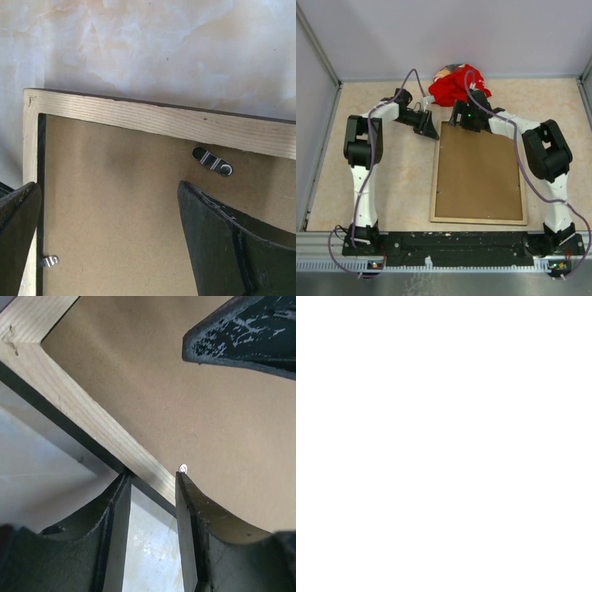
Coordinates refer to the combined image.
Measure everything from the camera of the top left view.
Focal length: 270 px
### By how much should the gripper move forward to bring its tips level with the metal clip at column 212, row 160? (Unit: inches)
0.2

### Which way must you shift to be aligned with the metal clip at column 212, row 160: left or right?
right

